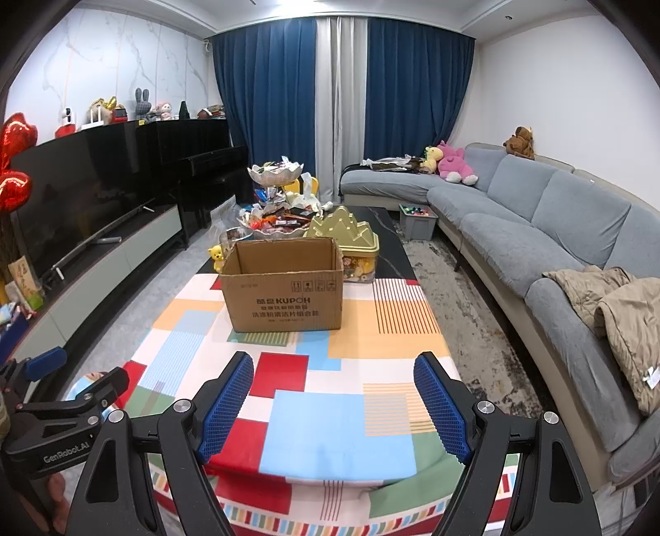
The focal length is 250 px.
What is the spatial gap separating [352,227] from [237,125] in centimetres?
273.7

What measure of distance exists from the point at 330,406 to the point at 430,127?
2997 millimetres

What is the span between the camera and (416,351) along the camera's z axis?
1.594ft

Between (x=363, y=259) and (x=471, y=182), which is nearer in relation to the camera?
(x=363, y=259)

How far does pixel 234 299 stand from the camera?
469 mm

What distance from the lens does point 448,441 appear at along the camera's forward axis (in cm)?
7.7

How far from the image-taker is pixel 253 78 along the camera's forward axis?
206.1 centimetres

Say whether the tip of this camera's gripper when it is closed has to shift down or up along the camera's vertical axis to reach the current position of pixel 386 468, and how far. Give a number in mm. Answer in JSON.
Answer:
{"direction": "down", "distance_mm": 228}

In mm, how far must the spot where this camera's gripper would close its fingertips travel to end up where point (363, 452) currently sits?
284

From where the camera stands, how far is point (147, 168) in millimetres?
1474

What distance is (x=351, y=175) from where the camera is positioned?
2.11 metres

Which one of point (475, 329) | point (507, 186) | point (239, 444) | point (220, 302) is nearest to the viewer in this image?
point (239, 444)

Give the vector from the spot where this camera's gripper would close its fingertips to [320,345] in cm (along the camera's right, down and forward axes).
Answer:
(-2.7, 8.8, 37.3)

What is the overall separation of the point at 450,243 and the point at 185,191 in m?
2.20

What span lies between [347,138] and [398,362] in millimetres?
2714

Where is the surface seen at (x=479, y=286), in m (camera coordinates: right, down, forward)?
(0.896, 0.015, 1.384)

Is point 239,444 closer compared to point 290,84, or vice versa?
point 239,444

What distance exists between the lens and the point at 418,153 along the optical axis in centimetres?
254.6

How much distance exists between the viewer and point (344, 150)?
258.2 centimetres

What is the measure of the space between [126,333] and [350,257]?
1.26 m

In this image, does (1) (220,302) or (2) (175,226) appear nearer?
(1) (220,302)

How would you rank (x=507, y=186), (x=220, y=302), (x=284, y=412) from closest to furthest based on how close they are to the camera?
(x=284, y=412), (x=220, y=302), (x=507, y=186)

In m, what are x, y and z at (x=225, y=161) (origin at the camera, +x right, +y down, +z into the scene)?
(-1.036, -1.168, 2.075)

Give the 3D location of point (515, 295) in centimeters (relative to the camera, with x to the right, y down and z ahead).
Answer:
(76.4, 5.0, 87.1)

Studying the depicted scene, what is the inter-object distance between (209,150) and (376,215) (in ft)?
7.03

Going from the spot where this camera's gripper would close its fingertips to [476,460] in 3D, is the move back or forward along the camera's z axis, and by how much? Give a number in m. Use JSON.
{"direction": "back", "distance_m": 0.075}

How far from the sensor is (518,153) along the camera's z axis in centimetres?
149.2
